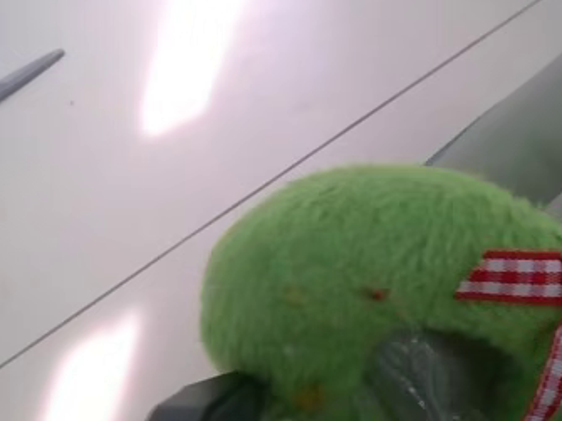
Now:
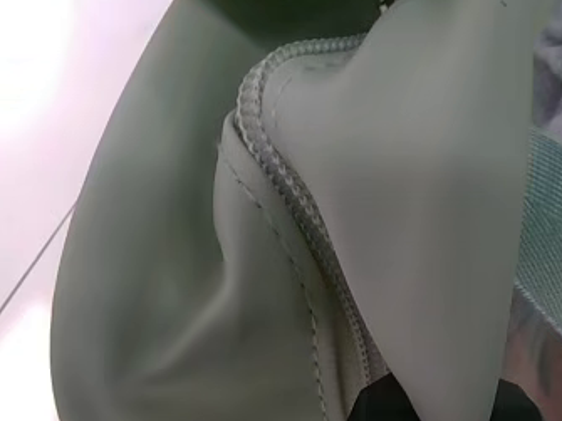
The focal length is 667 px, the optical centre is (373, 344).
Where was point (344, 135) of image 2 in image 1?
out of view
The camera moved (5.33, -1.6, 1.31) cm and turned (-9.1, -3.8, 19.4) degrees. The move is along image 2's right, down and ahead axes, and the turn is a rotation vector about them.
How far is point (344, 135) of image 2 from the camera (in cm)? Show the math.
Same point in image 1: out of view, so can't triangulate
Depth: about 7.5 cm
